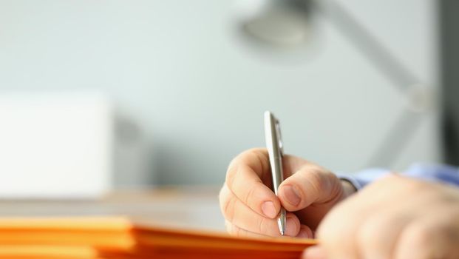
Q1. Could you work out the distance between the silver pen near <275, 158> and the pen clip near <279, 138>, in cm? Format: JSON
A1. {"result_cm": 4.4}

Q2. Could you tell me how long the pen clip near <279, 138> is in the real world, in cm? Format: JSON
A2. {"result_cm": 3.9}

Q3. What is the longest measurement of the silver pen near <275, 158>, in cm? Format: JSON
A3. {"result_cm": 12.8}

